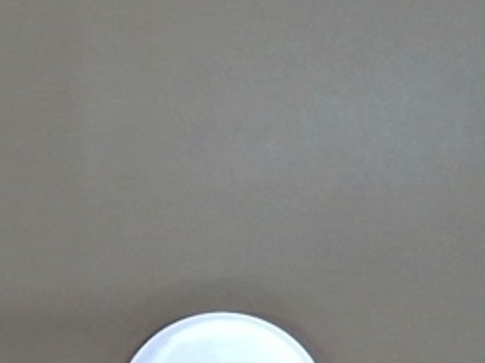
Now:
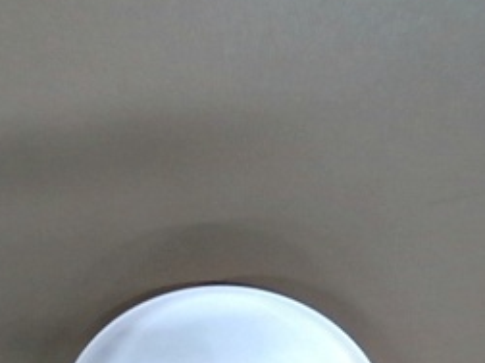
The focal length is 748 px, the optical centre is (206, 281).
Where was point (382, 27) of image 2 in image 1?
[329, 170]
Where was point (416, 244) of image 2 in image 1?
[347, 298]
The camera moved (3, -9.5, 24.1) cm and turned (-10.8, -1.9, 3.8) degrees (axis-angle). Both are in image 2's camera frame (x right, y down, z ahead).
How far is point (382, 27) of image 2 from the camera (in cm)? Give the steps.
Match in image 1: (329, 170)
Lens distortion: small
Without the rotation = (329, 170) rotated by (10.8, 1.9, -3.8) degrees = (348, 9)
Disparity in x = 348 - 382 = -34 px
Pixels from centre = 348 - 206 = 142 px
Depth = (focal length * move right - pixels from centre * move ahead) / disparity = (748 * 3 - 142 * 24.1) / (-34) = (2244 - 3422.2) / (-34) = -1178.2 / (-34) = 34.7 cm
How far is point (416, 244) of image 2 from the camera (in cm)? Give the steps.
Match in image 1: (347, 298)
Lens distortion: small
Without the rotation = (347, 298) rotated by (10.8, 1.9, -3.8) degrees = (371, 145)
Disparity in y = 145 - 244 = -99 px
Pixels from centre = 145 - 281 = -136 px
Depth = (focal length * move down - pixels from centre * move ahead) / disparity = (748 * (-9.5) - (-136) * 24.1) / (-99) = (-7106 - (-3277.6)) / (-99) = -3828.4 / (-99) = 38.7 cm
